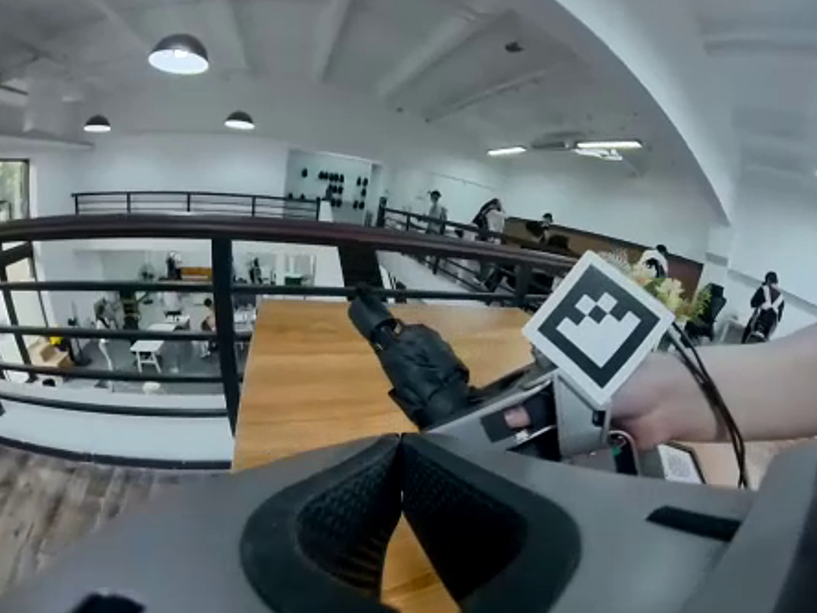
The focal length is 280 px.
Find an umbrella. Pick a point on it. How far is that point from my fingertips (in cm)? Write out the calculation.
Where the fingertips would meet: at (409, 431), depth ≈ 11.0 cm
Umbrella: at (414, 361), depth ≈ 27.0 cm
Forward = object depth - fingertip depth = 27.0 - 11.0 = 16.0 cm
Right of the fingertips ≈ 1.6 cm
Down from the fingertips ≈ 0.4 cm
Total distance = √(forward² + right² + down²) = √(16.0² + 1.6² + 0.4²) = 16.1 cm
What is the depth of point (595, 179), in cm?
514.5
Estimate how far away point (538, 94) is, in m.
3.859
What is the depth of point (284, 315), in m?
0.713
